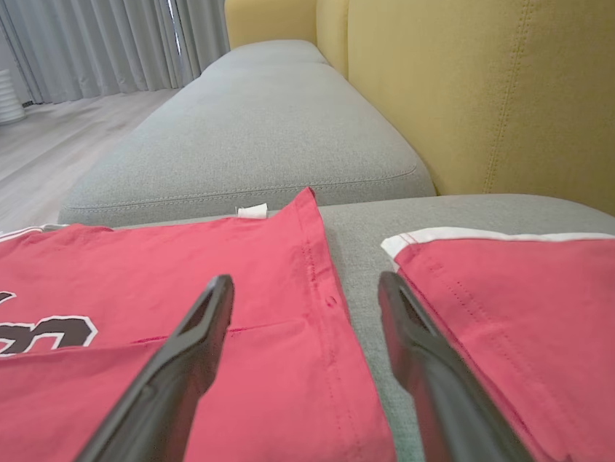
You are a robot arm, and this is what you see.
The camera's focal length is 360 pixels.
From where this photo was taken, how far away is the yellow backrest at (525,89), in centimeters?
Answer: 40.1 cm
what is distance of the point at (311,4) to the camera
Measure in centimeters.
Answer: 230.3 cm
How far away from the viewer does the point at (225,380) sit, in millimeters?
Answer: 160 mm
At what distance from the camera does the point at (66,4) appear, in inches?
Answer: 118.4 in
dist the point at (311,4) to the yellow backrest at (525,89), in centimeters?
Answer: 228.6 cm
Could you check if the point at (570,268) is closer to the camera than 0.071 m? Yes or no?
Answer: no
